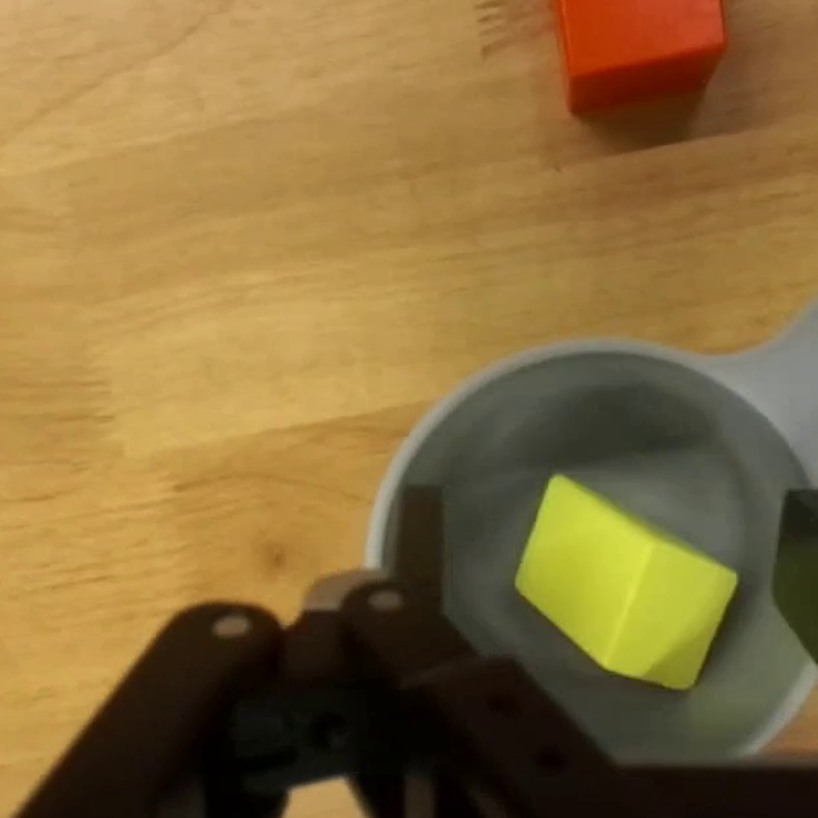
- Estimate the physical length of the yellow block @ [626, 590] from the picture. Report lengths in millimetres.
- 40 mm.
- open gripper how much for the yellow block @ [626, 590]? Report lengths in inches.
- 1.1 in.
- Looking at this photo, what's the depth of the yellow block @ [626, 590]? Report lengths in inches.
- 7.1 in.
